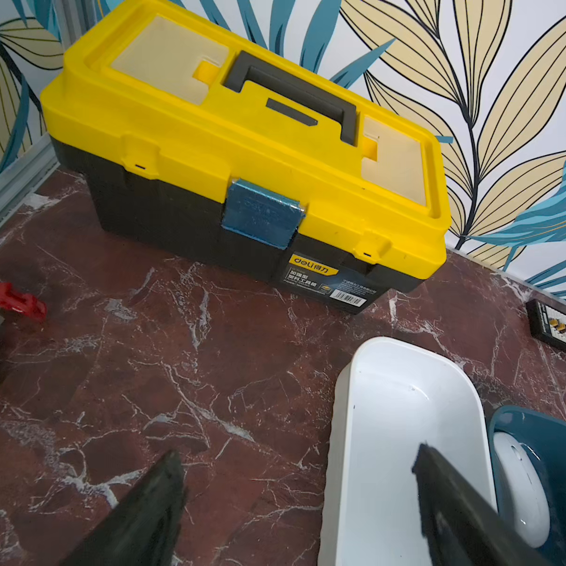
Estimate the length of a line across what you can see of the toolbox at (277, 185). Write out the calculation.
Physical span ≈ 33.6 cm
Opposite edges: (58, 76), (439, 266)
Span in the image = √((439 − 58)² + (266 − 76)²) = 426 px
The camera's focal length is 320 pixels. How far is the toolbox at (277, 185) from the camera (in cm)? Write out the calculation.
Depth = focal length × physical span ÷ span in the image = 320 × 33.6 ÷ 426 = 25.2 cm
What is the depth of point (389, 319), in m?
0.45
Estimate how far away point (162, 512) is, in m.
0.08
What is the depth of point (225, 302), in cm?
37.5
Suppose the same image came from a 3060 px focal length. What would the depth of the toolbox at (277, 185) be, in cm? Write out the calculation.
Depth = focal length × physical span ÷ span in the image = 3060 × 33.6 ÷ 426 = 241.4 cm
